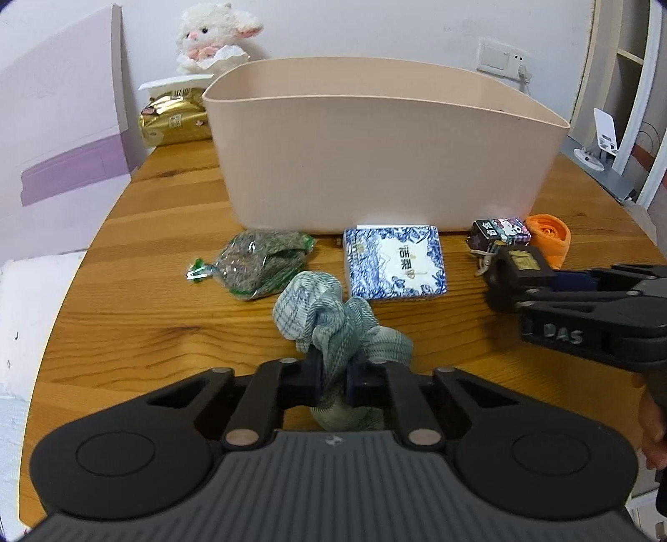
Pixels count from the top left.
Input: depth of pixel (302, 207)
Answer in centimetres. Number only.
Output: 22
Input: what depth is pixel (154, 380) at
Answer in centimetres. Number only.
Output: 16
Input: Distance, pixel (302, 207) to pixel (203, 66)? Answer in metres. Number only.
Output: 0.39
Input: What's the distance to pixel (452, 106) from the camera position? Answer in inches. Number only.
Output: 6
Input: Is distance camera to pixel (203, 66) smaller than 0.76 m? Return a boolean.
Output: True
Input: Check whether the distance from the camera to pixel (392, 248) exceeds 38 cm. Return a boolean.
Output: False
